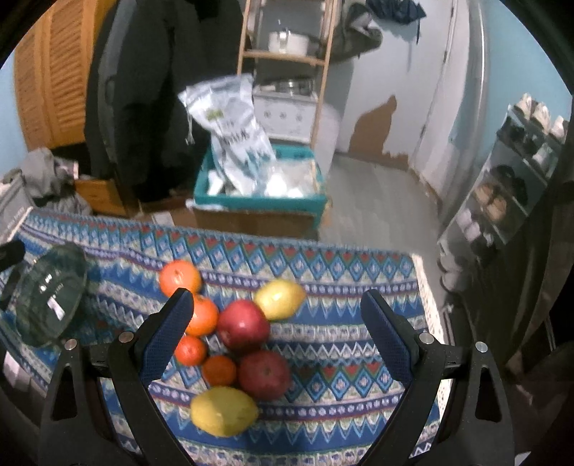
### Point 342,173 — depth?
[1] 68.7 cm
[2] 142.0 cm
2

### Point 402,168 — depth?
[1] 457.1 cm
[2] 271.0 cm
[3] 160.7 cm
3

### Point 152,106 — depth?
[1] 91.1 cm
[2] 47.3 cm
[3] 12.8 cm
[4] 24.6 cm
2

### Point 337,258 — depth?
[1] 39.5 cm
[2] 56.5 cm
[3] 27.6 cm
1

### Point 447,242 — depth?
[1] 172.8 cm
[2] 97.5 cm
2

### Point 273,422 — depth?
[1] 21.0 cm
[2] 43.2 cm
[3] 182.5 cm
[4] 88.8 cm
1

